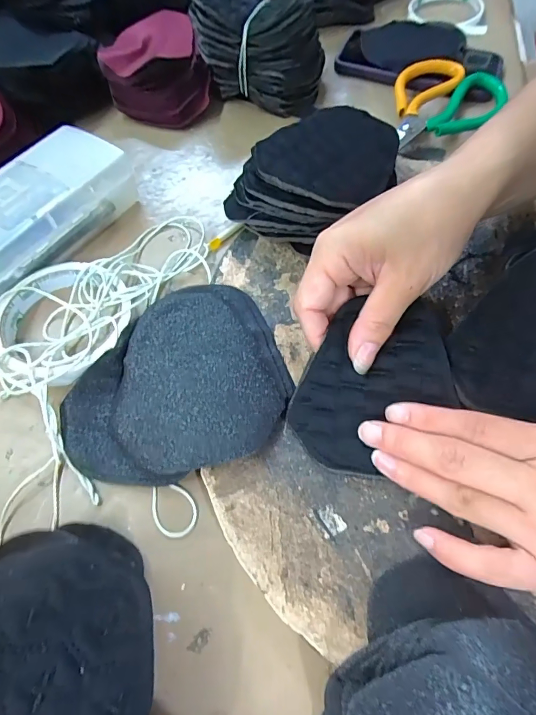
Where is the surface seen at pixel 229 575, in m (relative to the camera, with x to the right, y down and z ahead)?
(-0.020, 0.114, 0.210)

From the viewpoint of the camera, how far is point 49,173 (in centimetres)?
28.6

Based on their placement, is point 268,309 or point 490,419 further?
point 268,309

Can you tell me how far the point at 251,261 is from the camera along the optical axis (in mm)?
293

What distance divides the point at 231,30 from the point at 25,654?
1.440ft

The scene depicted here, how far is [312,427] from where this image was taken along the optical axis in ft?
0.751

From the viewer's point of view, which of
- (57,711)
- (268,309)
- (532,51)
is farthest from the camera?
(532,51)

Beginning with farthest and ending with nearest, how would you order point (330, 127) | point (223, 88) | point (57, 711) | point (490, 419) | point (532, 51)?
point (532, 51)
point (223, 88)
point (330, 127)
point (490, 419)
point (57, 711)

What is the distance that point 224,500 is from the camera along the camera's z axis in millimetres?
214

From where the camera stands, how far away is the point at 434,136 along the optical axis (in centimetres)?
36.4

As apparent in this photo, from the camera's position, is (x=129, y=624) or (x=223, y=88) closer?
(x=129, y=624)

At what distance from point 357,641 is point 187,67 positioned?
448 mm

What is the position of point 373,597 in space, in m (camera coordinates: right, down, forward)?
(0.050, 0.115, 0.192)

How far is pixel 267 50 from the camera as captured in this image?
0.351 metres

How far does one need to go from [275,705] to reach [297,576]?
5.4cm

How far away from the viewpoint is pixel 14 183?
280 millimetres

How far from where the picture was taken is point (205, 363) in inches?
9.58

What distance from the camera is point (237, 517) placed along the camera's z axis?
8.30 inches

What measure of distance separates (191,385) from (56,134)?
0.229 meters

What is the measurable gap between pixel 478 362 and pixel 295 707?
0.197 m

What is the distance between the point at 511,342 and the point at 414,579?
14.0cm

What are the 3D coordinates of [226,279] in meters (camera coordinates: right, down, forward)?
(-0.029, -0.055, 0.285)

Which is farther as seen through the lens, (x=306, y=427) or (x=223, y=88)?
(x=223, y=88)
